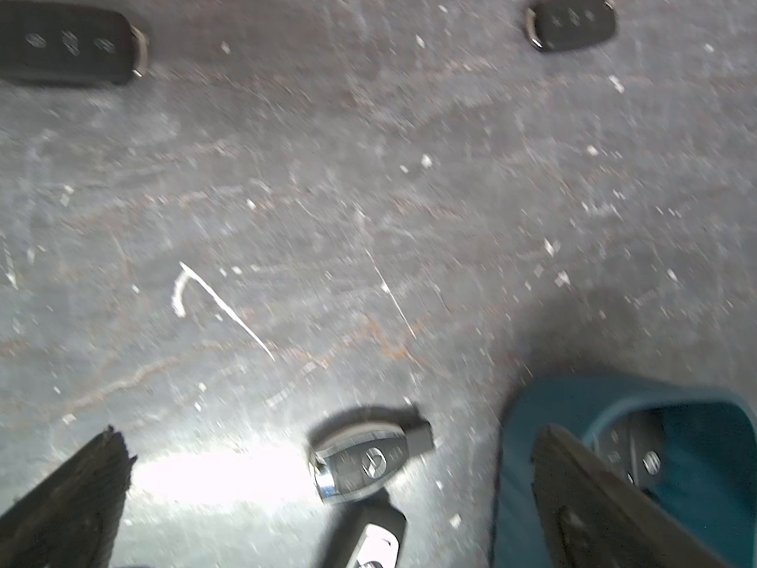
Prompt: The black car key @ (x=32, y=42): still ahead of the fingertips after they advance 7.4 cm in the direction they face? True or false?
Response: True

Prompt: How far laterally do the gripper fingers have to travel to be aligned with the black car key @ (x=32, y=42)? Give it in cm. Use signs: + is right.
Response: -12.9

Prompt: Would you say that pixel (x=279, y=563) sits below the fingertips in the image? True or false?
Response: True

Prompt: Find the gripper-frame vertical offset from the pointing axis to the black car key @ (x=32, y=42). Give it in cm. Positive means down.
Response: -7.1

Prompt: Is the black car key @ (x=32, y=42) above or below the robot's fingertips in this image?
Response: Above

